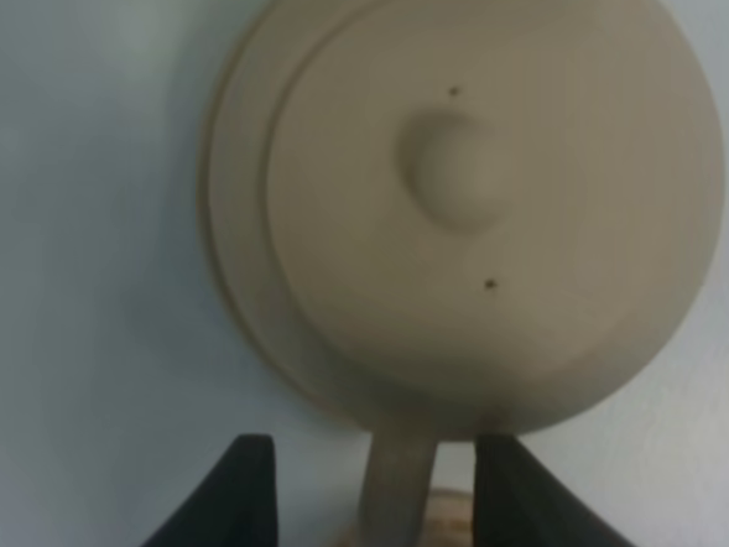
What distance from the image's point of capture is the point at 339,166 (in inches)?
5.69

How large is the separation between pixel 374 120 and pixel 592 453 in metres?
0.10

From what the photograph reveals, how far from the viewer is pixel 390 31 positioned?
14.5 centimetres

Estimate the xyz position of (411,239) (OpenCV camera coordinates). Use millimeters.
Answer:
(9, -7, 144)

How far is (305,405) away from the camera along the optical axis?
18.3 cm

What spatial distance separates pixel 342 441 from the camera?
18.3 cm

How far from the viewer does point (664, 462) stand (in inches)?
7.03

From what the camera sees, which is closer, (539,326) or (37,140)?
(539,326)

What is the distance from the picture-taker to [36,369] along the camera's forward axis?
0.612ft

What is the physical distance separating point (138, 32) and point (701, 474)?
0.17 metres

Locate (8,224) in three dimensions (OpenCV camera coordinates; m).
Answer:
(-0.087, -0.012, 0.184)

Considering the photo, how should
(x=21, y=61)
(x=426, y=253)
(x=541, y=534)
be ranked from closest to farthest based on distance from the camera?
(x=541, y=534)
(x=426, y=253)
(x=21, y=61)

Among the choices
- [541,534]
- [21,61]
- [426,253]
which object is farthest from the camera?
[21,61]

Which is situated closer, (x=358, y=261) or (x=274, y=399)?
(x=358, y=261)

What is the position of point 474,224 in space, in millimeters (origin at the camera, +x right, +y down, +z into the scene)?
(21, -9, 142)

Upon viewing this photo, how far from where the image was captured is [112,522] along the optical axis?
7.42 inches

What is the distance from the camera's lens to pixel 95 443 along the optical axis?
0.19 metres

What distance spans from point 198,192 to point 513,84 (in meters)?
0.08

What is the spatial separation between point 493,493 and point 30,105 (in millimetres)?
141

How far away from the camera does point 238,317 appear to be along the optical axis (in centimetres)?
17.9

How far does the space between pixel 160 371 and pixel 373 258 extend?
71 millimetres

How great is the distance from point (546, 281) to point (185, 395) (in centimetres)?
9.3
